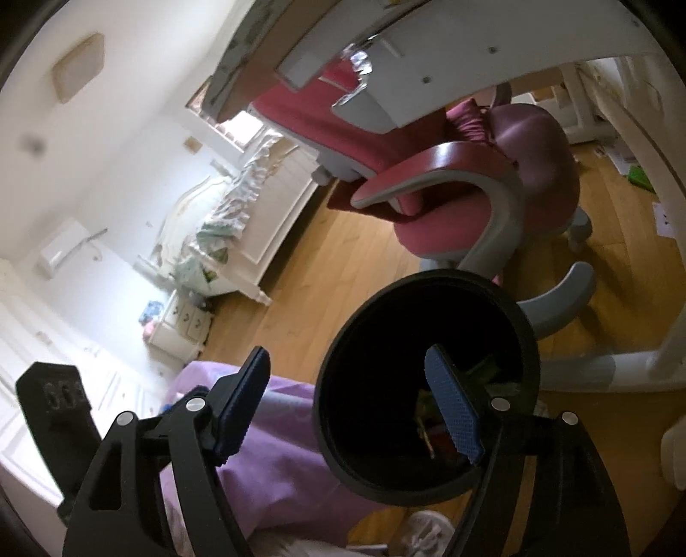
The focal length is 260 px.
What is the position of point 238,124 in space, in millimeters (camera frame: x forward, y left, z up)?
(3425, 1698, 2570)

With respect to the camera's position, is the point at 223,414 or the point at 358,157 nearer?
the point at 223,414

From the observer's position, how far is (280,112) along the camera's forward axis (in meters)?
0.358

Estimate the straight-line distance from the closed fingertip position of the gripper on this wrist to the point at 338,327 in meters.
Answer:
1.058

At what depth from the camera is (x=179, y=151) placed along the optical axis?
3140mm

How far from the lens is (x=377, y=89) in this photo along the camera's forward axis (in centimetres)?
18.8

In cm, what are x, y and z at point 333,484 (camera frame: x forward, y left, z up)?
(34.7, 1.9, -32.6)

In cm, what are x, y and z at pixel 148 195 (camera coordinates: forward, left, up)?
(286.3, 279.1, 128.3)

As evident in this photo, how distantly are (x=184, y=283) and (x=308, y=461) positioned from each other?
3165 millimetres

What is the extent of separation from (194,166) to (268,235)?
8.790ft

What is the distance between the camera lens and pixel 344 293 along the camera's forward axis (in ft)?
4.213

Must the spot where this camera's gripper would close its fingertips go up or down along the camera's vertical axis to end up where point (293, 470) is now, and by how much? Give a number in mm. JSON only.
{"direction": "down", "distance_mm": 231}

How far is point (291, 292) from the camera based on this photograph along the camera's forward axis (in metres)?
1.701

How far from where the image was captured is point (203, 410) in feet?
0.233

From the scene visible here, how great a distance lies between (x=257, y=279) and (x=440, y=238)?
158.8cm

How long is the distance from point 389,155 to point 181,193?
12.823 ft

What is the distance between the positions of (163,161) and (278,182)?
2643 mm

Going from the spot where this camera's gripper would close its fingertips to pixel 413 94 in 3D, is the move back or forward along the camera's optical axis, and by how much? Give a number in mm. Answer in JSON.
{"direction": "forward", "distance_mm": 51}

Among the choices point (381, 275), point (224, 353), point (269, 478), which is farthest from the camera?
point (224, 353)

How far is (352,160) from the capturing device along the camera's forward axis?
0.375m

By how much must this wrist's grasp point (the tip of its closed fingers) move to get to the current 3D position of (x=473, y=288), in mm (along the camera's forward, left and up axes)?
(154, -148, 33)

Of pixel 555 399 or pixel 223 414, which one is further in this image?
pixel 555 399

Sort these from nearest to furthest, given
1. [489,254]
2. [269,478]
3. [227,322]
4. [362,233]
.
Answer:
[269,478] < [489,254] < [362,233] < [227,322]

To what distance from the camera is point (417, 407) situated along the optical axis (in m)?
0.444

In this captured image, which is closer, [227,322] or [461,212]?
[461,212]

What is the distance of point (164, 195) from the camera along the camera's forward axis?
302.4 cm

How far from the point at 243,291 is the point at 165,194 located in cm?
267.3
